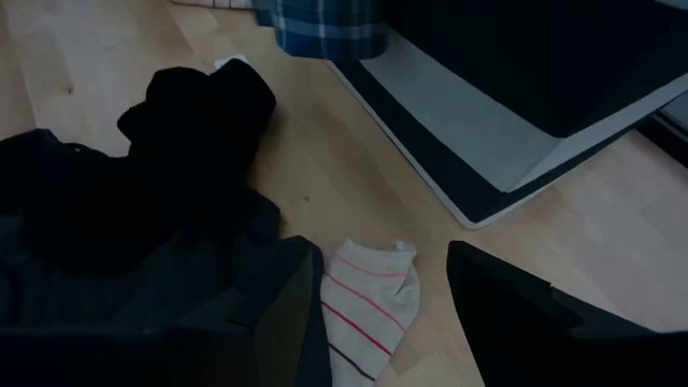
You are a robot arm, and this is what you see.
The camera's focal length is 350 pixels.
In the real scene, the surface at x=356, y=87 and the surface at x=61, y=135 are separated by 30 cm, point to point.
In terms of distance to the camera, between the surface at x=61, y=135 and the surface at x=201, y=258 the larger belongs to the surface at x=61, y=135.
Relative to the camera, the surface at x=459, y=31 sits at a depth of 18 cm.
